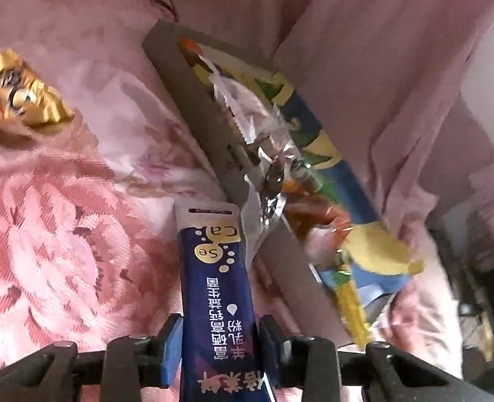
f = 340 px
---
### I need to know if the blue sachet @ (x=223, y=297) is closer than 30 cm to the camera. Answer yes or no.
yes

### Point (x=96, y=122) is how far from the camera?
about 21.9 cm

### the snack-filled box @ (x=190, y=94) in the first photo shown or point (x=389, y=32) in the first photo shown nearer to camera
the snack-filled box @ (x=190, y=94) in the first photo shown

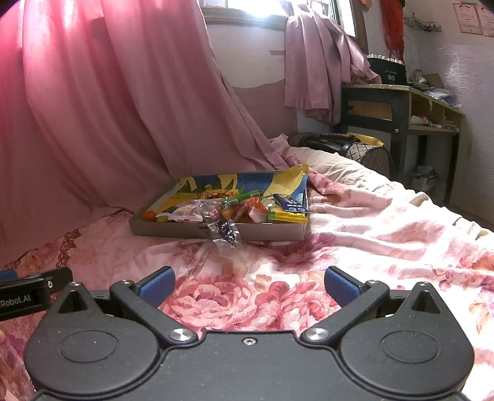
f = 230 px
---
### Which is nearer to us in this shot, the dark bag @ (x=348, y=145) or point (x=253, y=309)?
point (x=253, y=309)

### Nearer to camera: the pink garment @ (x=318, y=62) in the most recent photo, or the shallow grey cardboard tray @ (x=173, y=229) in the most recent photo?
the shallow grey cardboard tray

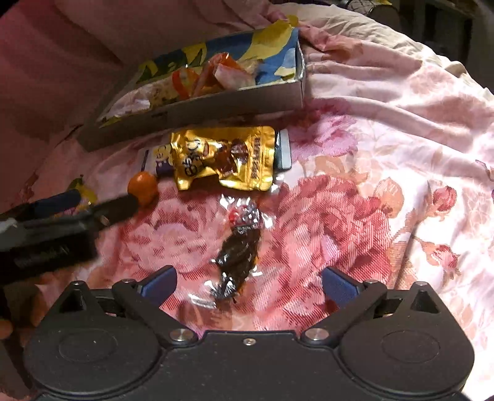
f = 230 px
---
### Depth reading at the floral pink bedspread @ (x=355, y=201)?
about 17.9 cm

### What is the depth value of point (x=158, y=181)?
about 23.1 cm

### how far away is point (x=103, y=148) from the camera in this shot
about 29.6 cm

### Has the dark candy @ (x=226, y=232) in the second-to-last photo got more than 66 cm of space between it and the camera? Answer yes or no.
no

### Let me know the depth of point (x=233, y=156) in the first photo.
about 26.9 cm

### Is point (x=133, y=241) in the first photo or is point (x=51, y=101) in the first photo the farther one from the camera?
point (x=133, y=241) in the first photo

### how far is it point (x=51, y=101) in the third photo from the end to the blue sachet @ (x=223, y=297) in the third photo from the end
about 13.8 cm

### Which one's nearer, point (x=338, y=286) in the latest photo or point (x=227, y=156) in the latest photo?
point (x=338, y=286) in the latest photo

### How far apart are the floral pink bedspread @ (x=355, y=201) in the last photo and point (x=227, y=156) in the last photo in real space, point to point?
about 12.1 cm

